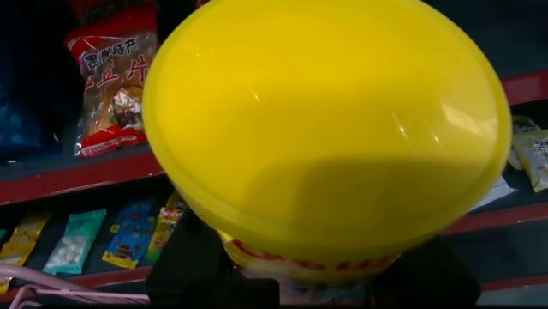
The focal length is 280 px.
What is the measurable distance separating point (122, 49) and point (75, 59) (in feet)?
0.34

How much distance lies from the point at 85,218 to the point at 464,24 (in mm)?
1226

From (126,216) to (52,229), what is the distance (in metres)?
0.37

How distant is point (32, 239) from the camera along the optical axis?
3.254 ft

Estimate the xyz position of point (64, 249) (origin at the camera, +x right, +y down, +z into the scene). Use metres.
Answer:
(-0.730, 0.297, 0.938)

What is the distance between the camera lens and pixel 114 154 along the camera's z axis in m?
0.48

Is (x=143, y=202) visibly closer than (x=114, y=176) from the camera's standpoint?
No

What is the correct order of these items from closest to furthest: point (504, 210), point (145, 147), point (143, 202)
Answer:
point (145, 147)
point (504, 210)
point (143, 202)

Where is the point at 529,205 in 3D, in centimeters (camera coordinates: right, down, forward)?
(62.2, 10.7, 69.0)

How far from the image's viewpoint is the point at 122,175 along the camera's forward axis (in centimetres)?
47.8

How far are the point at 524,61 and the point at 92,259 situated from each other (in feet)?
3.88

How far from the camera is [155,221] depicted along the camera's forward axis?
2.872 ft

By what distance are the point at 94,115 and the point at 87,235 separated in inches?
26.13

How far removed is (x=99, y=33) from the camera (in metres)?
0.51

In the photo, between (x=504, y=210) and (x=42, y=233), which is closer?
(x=504, y=210)

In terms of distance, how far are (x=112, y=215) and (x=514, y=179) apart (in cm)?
124.3

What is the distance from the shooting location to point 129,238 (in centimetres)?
85.1

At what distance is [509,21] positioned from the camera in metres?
0.49

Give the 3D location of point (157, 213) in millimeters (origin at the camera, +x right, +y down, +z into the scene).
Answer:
(-389, 166, 892)

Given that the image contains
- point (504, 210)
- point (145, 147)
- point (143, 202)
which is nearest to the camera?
point (145, 147)

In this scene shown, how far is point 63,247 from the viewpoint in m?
0.94

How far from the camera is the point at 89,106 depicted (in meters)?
0.49

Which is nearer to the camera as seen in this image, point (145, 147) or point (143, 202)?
point (145, 147)
